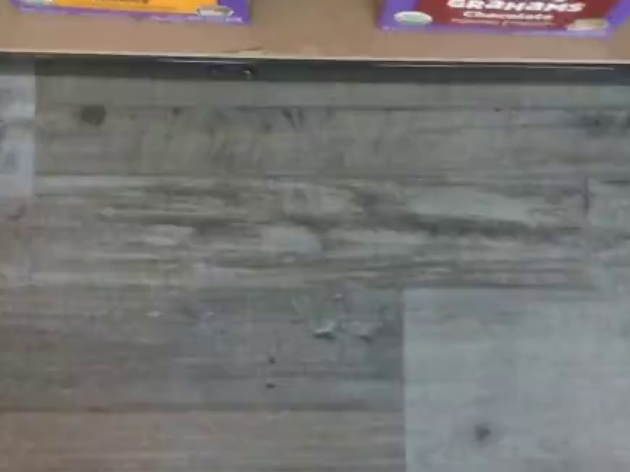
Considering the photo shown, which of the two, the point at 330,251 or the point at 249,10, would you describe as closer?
the point at 249,10

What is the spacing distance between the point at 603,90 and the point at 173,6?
297 mm

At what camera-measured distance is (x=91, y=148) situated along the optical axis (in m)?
0.586

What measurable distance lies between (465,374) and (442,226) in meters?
0.100

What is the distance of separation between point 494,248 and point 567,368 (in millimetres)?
93

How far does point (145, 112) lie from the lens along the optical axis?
58.9cm

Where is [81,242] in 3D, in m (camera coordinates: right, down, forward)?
(-0.156, 0.004, 0.581)

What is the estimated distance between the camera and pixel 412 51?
0.530m

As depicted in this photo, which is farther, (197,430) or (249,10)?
(197,430)

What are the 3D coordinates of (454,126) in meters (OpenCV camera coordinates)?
(0.094, -0.074, 0.596)

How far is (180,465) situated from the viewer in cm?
57.1

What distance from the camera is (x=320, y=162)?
0.591 m

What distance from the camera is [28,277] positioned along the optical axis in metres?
0.578

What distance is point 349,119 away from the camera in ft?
1.949

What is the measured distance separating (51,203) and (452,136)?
0.274 meters

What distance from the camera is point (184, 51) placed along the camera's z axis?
0.525 m

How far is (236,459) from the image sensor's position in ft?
1.877

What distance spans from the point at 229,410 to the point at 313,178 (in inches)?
6.48

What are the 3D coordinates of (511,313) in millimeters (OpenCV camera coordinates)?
(132, 52, 586)

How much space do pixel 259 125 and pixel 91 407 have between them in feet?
0.717
